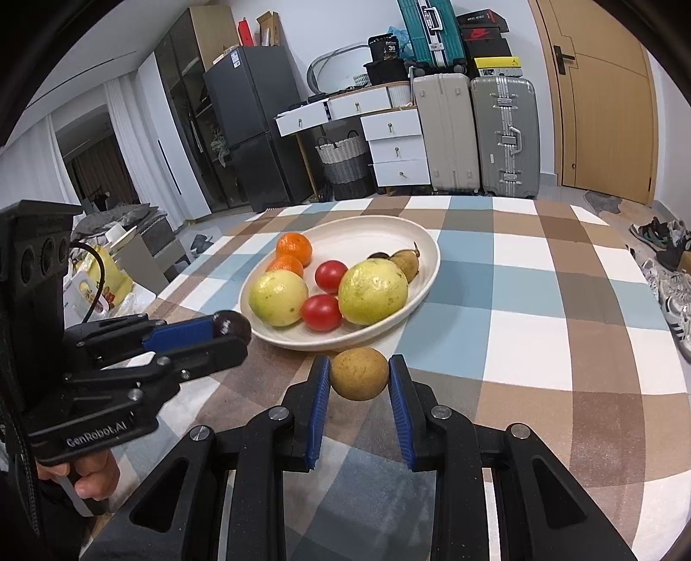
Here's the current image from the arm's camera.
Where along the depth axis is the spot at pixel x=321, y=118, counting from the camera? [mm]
1539 mm
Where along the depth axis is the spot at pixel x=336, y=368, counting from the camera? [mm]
116 mm
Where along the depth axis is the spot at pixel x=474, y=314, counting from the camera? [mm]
216 mm
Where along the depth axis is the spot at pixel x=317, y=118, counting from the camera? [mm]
1545 mm
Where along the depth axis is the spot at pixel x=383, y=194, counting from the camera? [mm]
1904 mm
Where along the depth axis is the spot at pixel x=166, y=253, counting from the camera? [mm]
1566 mm
